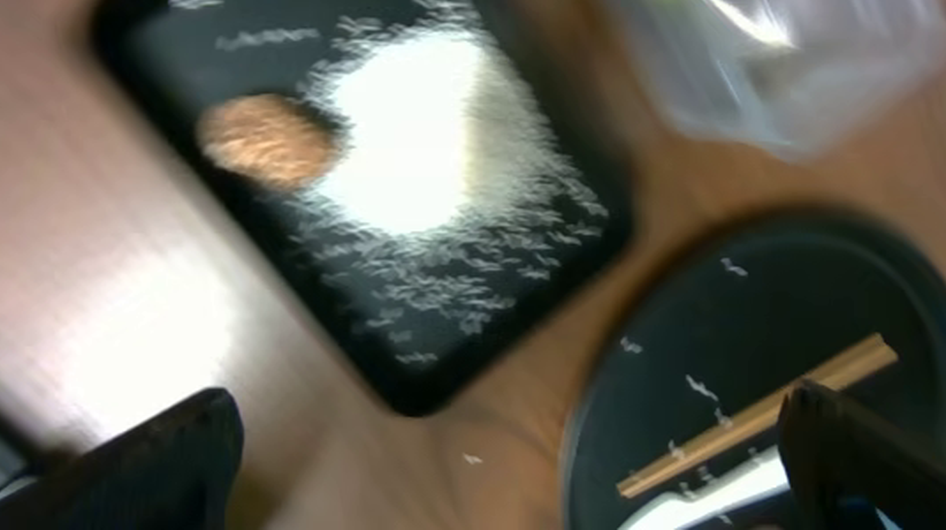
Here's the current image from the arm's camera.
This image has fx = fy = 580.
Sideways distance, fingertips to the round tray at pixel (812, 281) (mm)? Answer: right 226mm
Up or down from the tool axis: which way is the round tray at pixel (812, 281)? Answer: down
